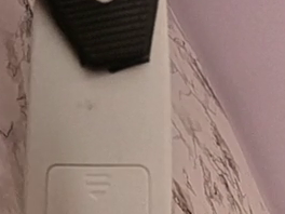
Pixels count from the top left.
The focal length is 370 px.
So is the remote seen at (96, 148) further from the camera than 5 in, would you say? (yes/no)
No
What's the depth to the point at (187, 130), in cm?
Around 50.5 cm.
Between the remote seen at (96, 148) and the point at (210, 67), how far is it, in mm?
Somewhere around 668 mm.
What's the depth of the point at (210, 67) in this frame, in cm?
I'd say 73.1 cm.
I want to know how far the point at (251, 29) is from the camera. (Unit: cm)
Looks like 68.9 cm.
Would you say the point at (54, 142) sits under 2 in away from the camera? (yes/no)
No
